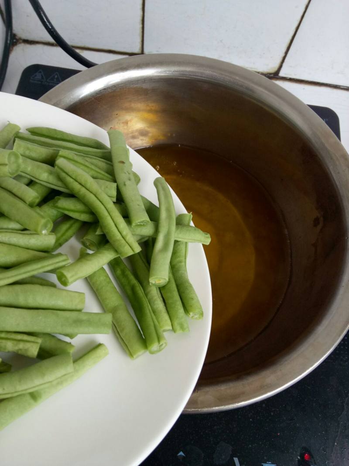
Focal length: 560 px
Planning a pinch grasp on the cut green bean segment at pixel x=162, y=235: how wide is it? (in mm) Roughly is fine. around 8 mm
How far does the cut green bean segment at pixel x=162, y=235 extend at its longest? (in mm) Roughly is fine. around 52 mm
